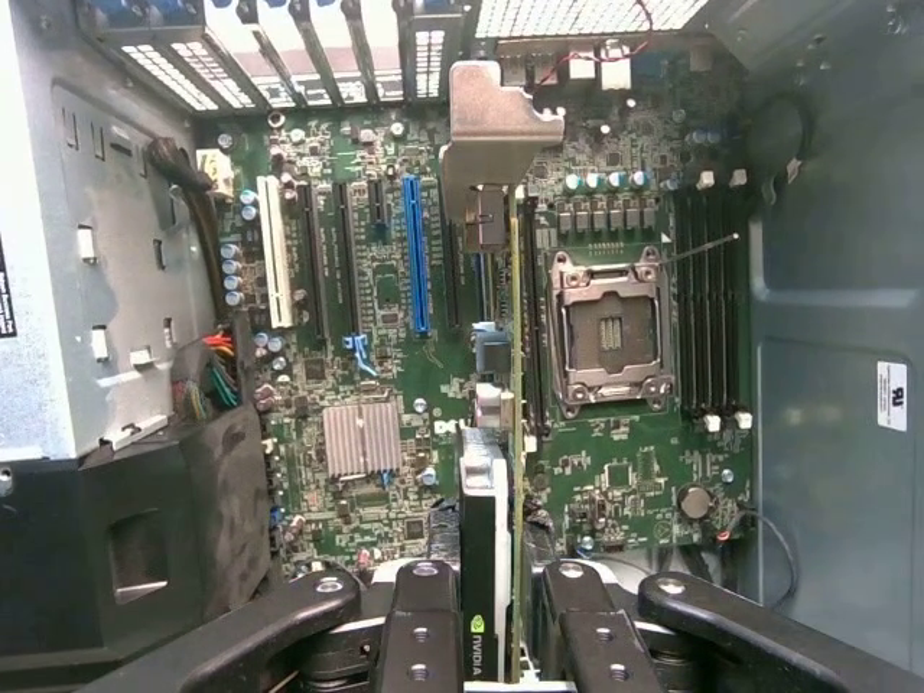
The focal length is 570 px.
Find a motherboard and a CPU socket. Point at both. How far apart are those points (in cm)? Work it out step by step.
Motherboard: at (383, 335), depth ≈ 34.6 cm
CPU socket: at (608, 309), depth ≈ 35.1 cm
Offset in the image plane ≈ 13.9 cm
Depth offset = 35.1 − 34.6 = 0.5 cm
Straight-line distance = √(offset in the image plane² + depth offset²) = √(13.9² + 0.5²) = 13.9 cm
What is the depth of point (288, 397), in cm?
34.5
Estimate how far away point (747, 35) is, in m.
0.28
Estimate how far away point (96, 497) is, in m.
0.20
